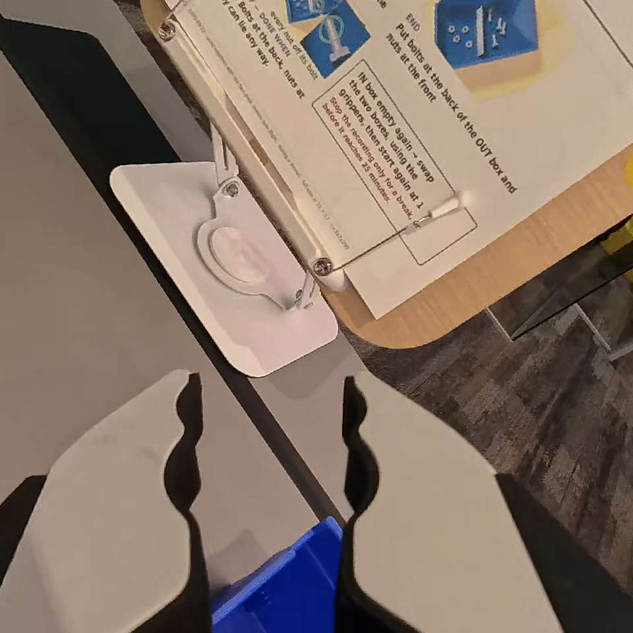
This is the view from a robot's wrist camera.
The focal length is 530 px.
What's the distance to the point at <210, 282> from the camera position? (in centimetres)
Approx. 47.9 centimetres
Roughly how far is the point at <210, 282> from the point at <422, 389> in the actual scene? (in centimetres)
Approx. 160.9 centimetres
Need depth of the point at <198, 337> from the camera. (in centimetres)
Approx. 44.0 centimetres
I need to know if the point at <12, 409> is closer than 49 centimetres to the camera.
Yes
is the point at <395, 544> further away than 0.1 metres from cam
No
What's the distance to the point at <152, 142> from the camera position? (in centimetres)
Approx. 54.5 centimetres
